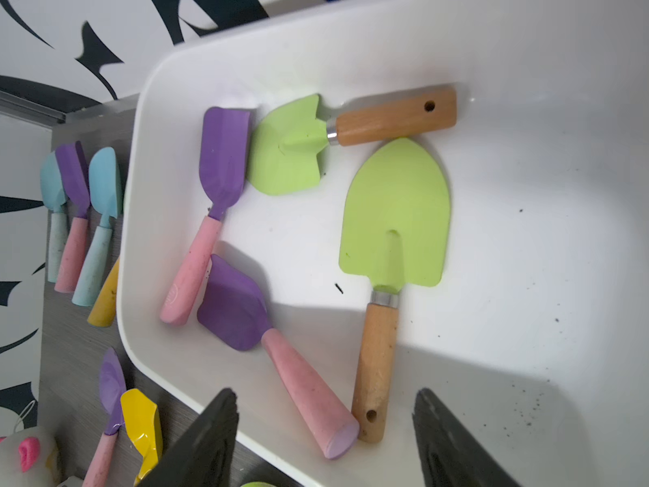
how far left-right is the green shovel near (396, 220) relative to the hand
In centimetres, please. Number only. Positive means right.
+4.6
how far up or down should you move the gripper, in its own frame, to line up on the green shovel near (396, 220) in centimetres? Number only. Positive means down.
-1.6
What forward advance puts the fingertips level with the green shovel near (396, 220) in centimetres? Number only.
11.9
